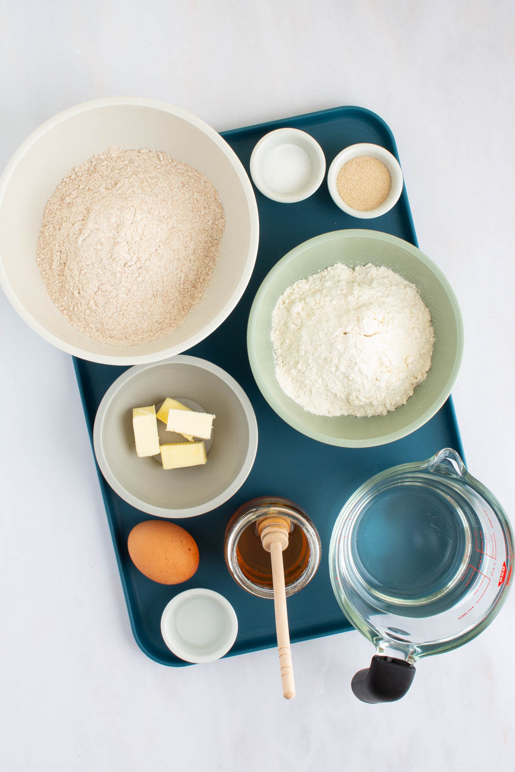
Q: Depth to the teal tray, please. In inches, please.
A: 20.9 in
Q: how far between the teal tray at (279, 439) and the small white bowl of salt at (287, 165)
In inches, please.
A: 9.3 in
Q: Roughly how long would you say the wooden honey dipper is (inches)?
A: 5.4 in
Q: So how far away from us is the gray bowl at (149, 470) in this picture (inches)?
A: 20.5 in
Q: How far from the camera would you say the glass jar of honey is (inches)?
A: 20.4 in
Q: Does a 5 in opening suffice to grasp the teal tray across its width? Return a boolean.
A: false
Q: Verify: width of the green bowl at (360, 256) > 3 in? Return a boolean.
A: true
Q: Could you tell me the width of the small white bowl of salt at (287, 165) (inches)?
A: 2.5 in
